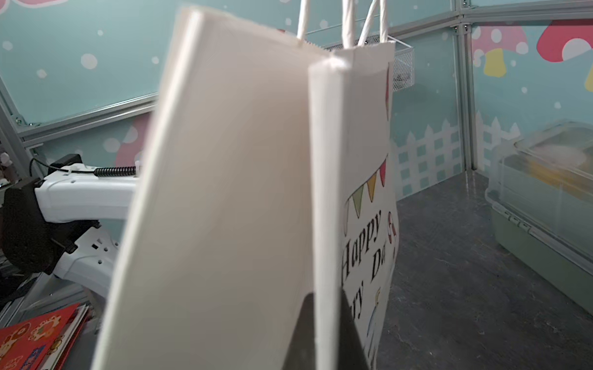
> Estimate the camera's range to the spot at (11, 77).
63.2 centimetres
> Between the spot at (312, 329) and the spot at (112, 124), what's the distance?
74.3 centimetres
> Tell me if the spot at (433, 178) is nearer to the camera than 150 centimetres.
yes
